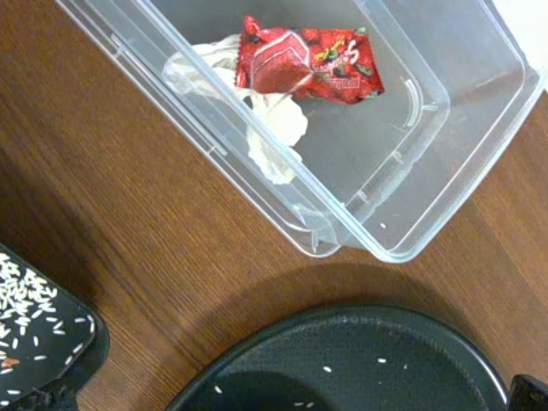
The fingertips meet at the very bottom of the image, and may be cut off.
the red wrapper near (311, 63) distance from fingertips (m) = 0.269
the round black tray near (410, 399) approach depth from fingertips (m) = 0.208
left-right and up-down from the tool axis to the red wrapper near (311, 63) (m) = 0.011 right and 0.051 up
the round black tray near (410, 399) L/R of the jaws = right
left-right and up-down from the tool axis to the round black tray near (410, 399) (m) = 0.097 right and 0.211 down
